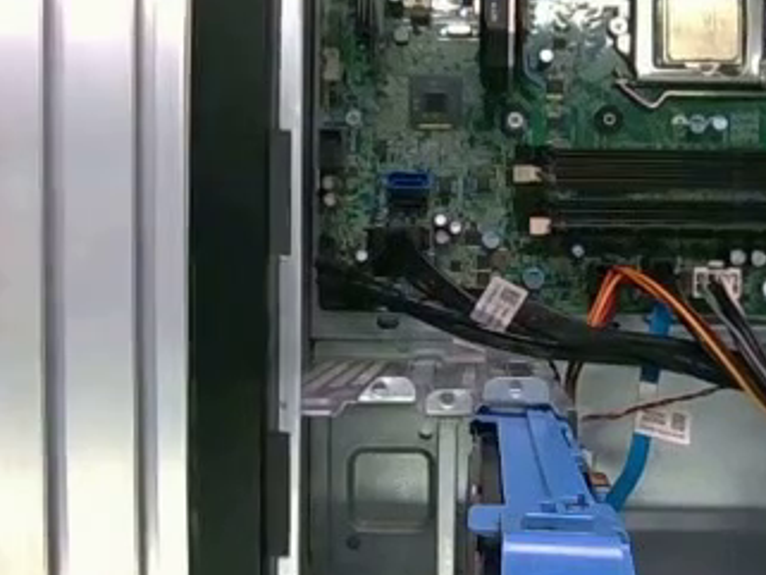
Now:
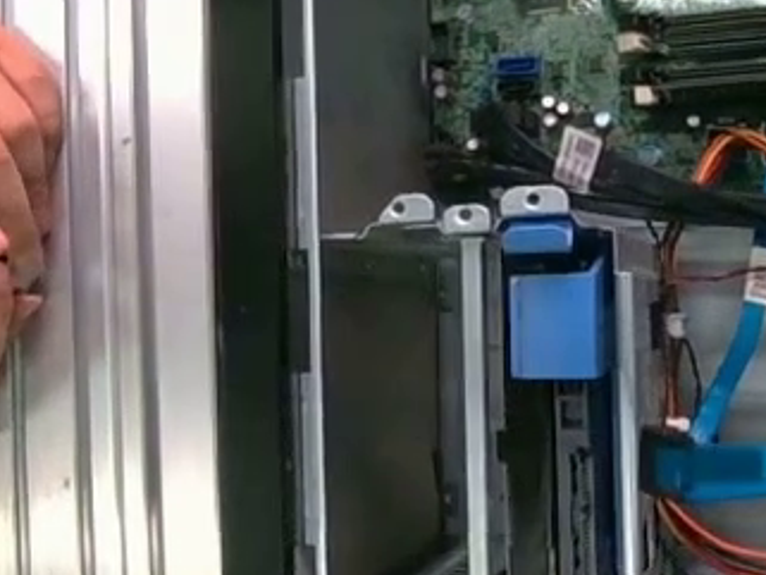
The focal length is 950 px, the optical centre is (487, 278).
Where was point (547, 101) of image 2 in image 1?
[439, 219]
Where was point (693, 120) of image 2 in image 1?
[577, 250]
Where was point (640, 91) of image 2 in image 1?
[536, 222]
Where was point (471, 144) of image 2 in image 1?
[359, 254]
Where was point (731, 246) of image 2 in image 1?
[619, 381]
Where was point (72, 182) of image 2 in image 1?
out of view
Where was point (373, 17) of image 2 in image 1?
hidden
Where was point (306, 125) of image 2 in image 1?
[292, 305]
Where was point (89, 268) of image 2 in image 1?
out of view
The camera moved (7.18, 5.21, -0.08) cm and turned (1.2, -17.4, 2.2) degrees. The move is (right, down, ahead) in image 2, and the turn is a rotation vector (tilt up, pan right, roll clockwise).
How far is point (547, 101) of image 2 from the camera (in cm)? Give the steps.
Same point in image 1: (439, 219)
Lens distortion: small
Without the rotation = (439, 219) rotated by (-1.2, 17.4, -2.2) degrees = (731, 234)
Parallax in x = 731 - 547 = 184 px
Pixels from centre = 731 - 487 = 244 px
Depth = (focal length · move right - pixels from centre · move ahead) / parallax = (950 · 7.18 - 244 · (-0.08)) / 184 = (6821 - (-19.52)) / 184 = 6840.52 / 184 = 37.2 cm
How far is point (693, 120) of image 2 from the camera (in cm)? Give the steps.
Same point in image 1: (577, 250)
Lens distortion: small
Without the rotation = (577, 250) rotated by (-1.2, 17.4, -2.2) degrees = (886, 259)
Parallax in x = 886 - 693 = 193 px
Pixels from centre = 886 - 487 = 399 px
Depth = (focal length · move right - pixels from centre · move ahead) / parallax = (950 · 7.18 - 399 · (-0.08)) / 193 = (6821 - (-31.92)) / 193 = 6852.92 / 193 = 35.5 cm
